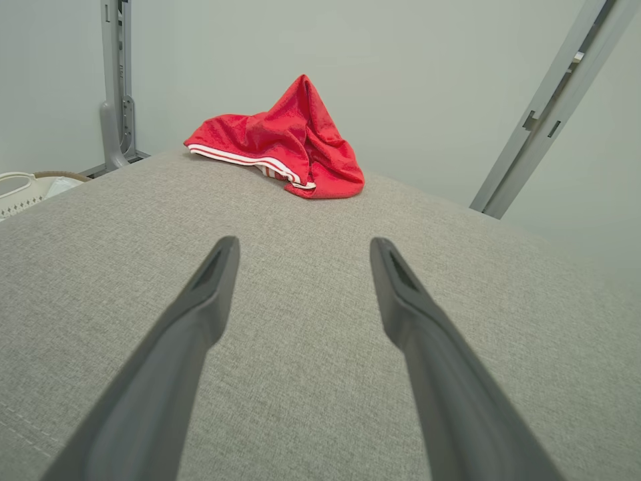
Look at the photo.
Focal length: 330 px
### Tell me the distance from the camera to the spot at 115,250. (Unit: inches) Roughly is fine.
~10 inches.

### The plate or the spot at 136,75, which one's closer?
Not in frame.

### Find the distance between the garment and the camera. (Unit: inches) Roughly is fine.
~16 inches.

